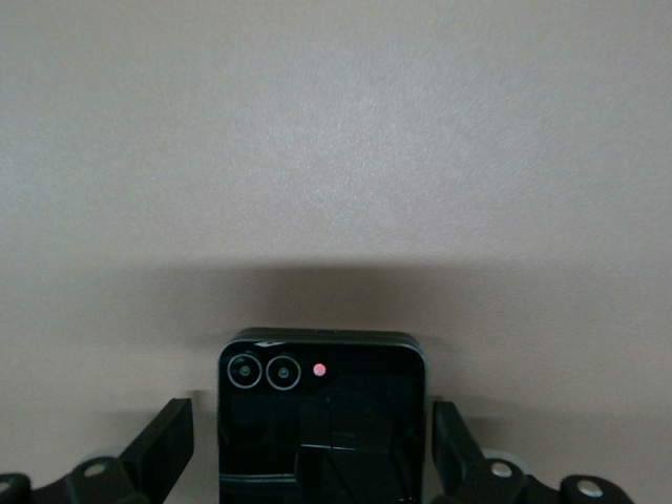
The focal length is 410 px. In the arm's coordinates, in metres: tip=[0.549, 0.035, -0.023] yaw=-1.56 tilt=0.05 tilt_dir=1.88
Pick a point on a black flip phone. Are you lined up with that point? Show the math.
Black flip phone: at (322, 419)
Where the gripper would land: (313, 410)
Gap right in the picture ≈ 0.007 m
Gap up in the picture ≈ 0.012 m, ignoring height (the point only appears below the landing spot because of the viewpoint)
Picture right, in the arm's axes = (cos(yaw), sin(yaw)) = (cos(-1.56), sin(-1.56)) = (0.011, -1.000)
Picture up, in the arm's axes = (-sin(yaw), cos(yaw)) = (1.000, 0.011)
Move = gap right × picture right + gap up × picture up = 0.007 × (0.011, -1.000) + 0.012 × (1.000, 0.011) = (0.012, -0.007) m
Goal = tip + move = (0.549, 0.035) + (0.012, -0.007) = (0.561, 0.028) m
Distance to move = √(0.012² + (-0.007)²) = 0.014 m
Lined up (within 0.02 m)? 0.014 < 0.02, so yes
